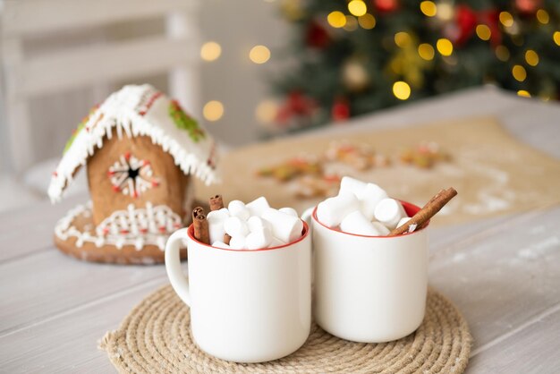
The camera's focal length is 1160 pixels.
Query: Roughly how far is the pile of marshmallow located at <361, 209> from the cinnamon stick located at <426, 212> in the actual scene?
Result: 1.9 inches
Query: Roughly how far is the gingerbread house located at <132, 176> from the white ceramic mug located at <244, 297> in the actual scene?
Result: 11.2 inches
Query: Roughly how far is the spot at <511, 222> from the spot at <243, 297> in the actual scene?
Result: 15.7 inches
